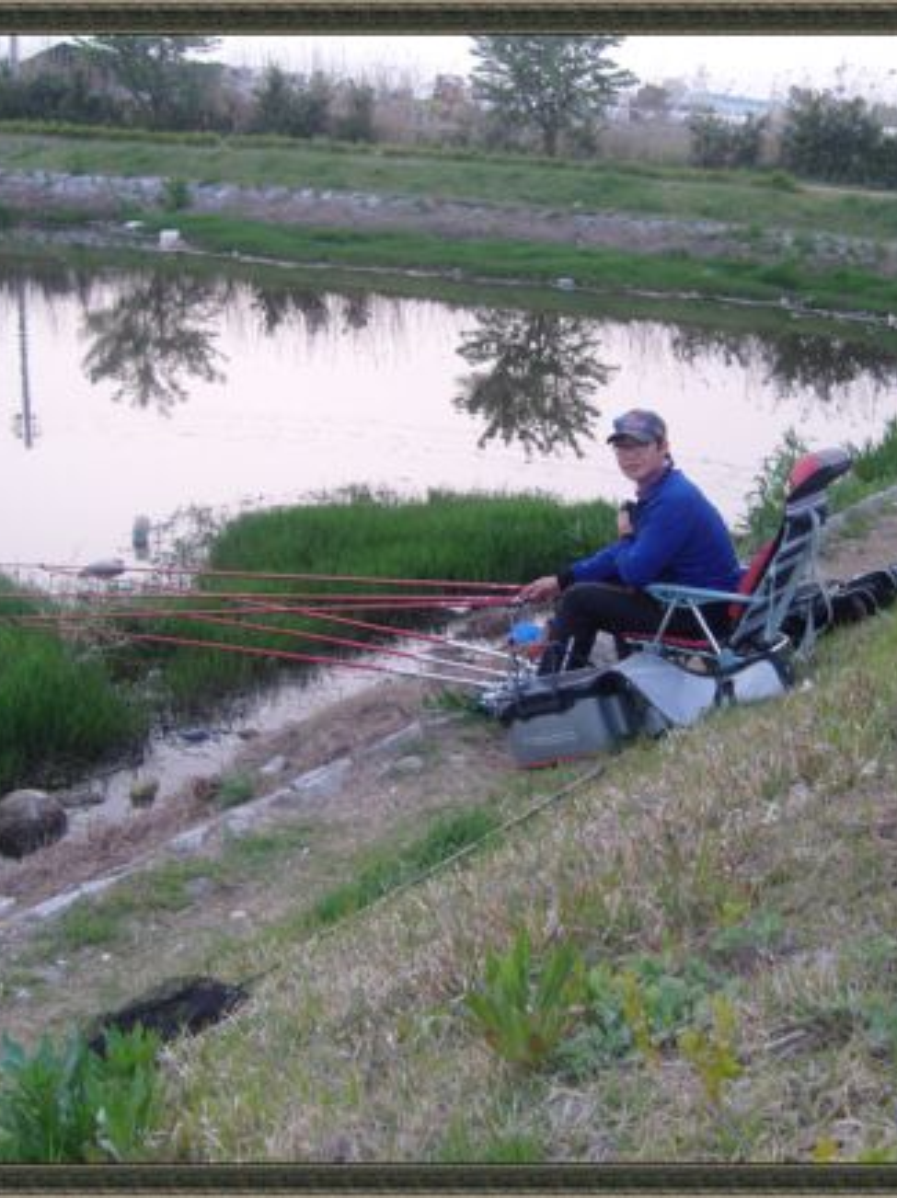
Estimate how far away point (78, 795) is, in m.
8.352
